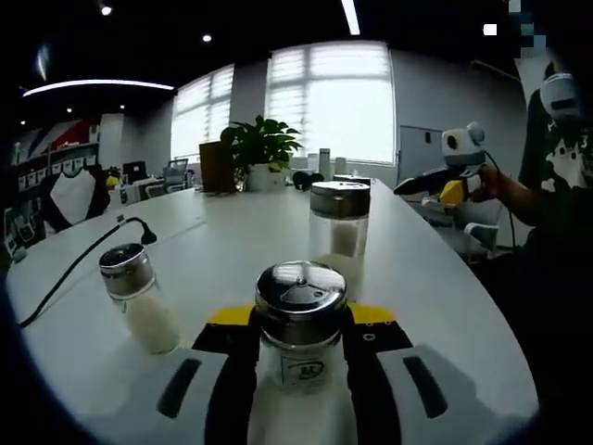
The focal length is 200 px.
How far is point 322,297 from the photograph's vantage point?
79 millimetres

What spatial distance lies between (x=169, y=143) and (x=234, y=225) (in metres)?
4.049

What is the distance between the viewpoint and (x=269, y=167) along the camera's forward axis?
2.757ft

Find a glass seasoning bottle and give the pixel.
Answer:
[301, 338]

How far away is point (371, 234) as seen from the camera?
15.26 inches

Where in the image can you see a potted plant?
(258, 148)

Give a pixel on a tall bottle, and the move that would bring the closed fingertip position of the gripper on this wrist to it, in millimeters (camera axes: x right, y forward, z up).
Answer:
(337, 232), offset (30, 29, 41)

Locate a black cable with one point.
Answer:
(63, 277)

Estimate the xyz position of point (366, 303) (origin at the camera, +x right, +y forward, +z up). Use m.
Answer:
(0.068, 0.187, -0.089)

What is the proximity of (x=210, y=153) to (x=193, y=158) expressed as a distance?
280.3 centimetres

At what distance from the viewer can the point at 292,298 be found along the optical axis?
76 mm

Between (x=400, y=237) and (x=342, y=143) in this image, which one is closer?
(x=400, y=237)

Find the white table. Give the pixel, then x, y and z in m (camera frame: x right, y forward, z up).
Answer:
[231,241], at (-0.131, 0.338, -0.038)

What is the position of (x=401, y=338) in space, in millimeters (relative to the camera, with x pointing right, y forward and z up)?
(44, 67, -53)

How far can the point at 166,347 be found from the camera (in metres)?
0.105

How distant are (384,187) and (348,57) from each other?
6.691ft

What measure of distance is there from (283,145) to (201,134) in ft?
9.330

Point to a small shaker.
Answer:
(139, 296)

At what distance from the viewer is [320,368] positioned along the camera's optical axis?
88mm

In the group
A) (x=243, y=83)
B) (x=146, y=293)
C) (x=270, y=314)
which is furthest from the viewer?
(x=243, y=83)

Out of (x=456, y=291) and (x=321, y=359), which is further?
(x=456, y=291)

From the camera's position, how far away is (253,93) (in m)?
2.301

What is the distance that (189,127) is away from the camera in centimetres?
287.4
